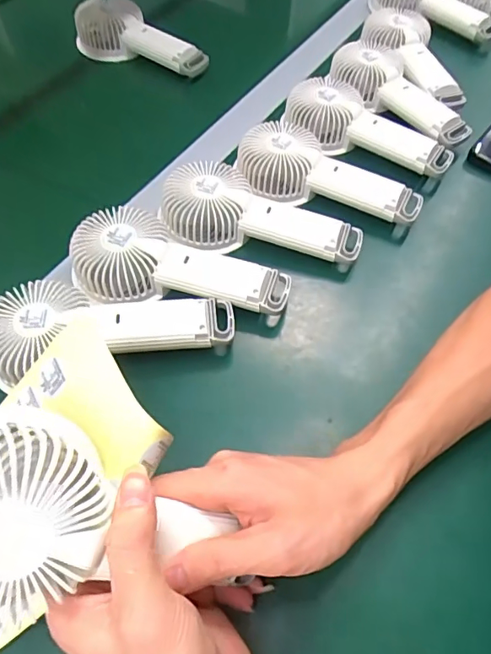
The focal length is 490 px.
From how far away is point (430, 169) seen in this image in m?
0.469

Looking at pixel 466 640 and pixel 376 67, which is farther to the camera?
pixel 376 67

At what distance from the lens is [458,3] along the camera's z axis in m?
0.631

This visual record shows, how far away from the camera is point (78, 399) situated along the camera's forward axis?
0.257 metres

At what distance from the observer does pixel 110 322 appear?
352mm

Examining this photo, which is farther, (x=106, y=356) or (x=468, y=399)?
(x=468, y=399)

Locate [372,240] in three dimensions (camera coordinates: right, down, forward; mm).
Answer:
(116, -79, 439)

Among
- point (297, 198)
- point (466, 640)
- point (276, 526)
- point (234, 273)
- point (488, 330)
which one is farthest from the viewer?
point (297, 198)

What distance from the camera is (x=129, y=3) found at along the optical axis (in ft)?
1.868

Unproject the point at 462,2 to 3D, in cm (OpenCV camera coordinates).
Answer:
(28.9, -43.1, 63.3)

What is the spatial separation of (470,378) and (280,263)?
0.188m

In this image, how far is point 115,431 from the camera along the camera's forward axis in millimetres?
248

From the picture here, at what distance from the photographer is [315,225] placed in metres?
0.414

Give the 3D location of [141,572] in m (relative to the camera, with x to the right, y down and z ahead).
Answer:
(-0.043, 0.102, 0.205)

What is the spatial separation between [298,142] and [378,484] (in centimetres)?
32.3

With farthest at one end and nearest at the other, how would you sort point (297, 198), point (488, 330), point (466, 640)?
point (297, 198)
point (488, 330)
point (466, 640)

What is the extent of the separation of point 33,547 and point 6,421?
0.053 m

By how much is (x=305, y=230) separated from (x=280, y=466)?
21.9cm

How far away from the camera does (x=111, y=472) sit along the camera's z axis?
0.245 metres

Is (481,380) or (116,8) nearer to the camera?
(481,380)

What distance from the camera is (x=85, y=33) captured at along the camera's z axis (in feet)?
1.895

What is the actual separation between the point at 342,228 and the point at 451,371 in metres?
0.160

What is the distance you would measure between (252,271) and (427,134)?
0.847 ft
